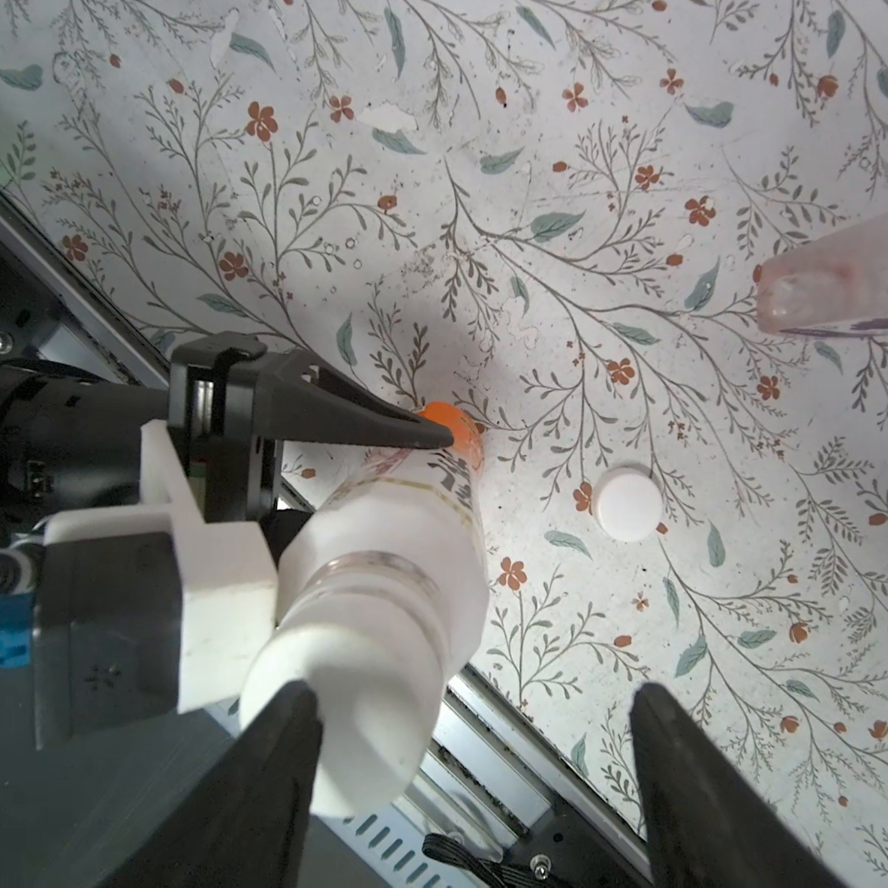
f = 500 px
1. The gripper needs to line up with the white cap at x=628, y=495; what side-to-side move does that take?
right 3.4 in
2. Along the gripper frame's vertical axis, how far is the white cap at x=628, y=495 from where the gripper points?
down 3.0 in
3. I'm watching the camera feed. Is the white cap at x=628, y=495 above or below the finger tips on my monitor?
above
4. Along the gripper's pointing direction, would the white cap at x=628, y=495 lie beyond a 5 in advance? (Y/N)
Y
